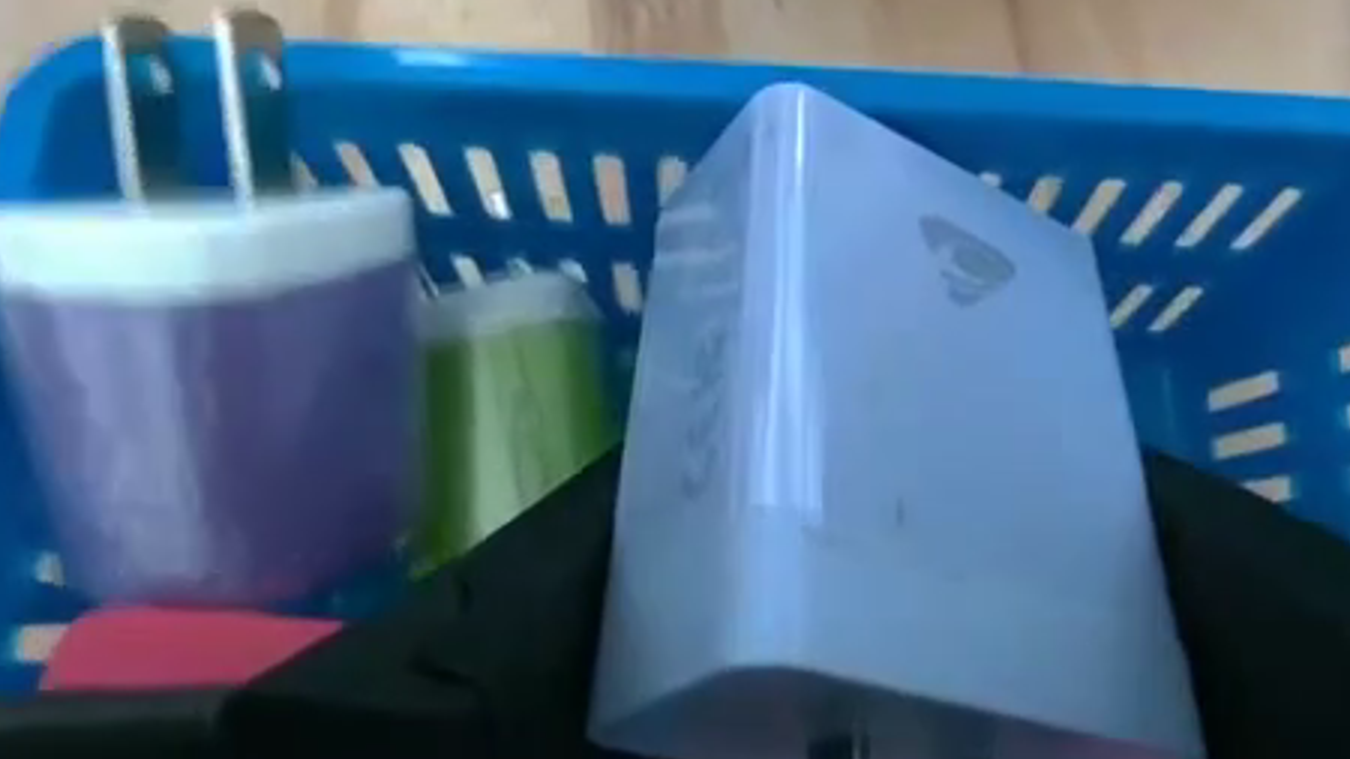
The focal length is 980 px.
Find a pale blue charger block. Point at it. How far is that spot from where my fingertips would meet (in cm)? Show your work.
Where the fingertips would meet: pixel (872, 474), depth ≈ 11.0 cm
Pale blue charger block: pixel (862, 460), depth ≈ 7.4 cm
Forward = object depth − fingertip depth = 7.4 − 11.0 = -3.6 cm
Right of the fingertips ≈ -0.4 cm
Down from the fingertips ≈ -0.7 cm
Distance = √(forward² + right² + down²) = √((-3.6)² + (-0.4)² + (-0.7)²) = 3.7 cm
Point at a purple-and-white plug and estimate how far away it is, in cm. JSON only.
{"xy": [193, 382], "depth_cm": 8.3}
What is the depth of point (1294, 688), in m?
0.07
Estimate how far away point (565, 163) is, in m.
0.11
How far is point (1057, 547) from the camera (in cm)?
8.0
